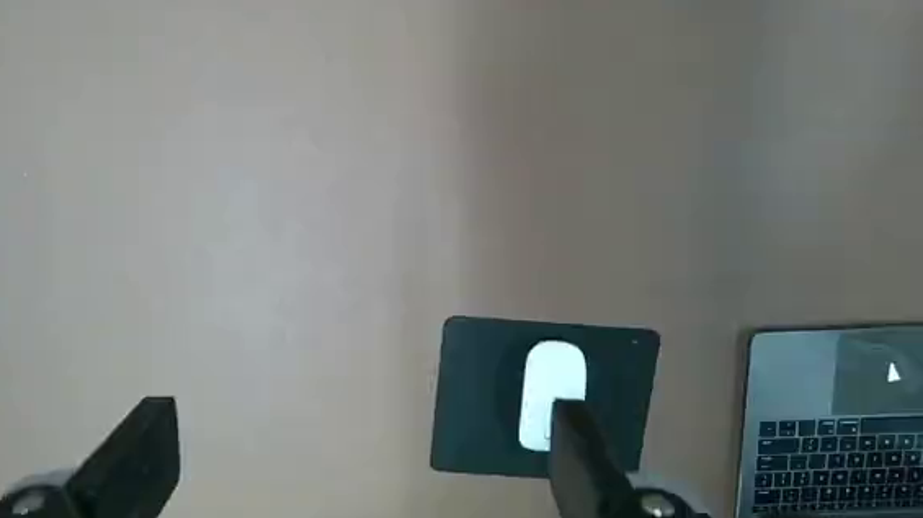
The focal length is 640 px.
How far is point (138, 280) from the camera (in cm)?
58.5
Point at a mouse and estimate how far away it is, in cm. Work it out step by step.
Position in the image: (554, 371)
Edge pixels: (523, 393), (582, 399)
Span in the image = √((582 - 523)² + (399 - 393)²) = 59 px
Physical span ≈ 5.7 cm
Depth = focal length × physical span / span in the image = 640 × 5.7 / 59 = 61.8 cm
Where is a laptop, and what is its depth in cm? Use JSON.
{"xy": [833, 396], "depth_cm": 60.9}
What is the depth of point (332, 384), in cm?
60.6
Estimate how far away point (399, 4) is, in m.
0.54
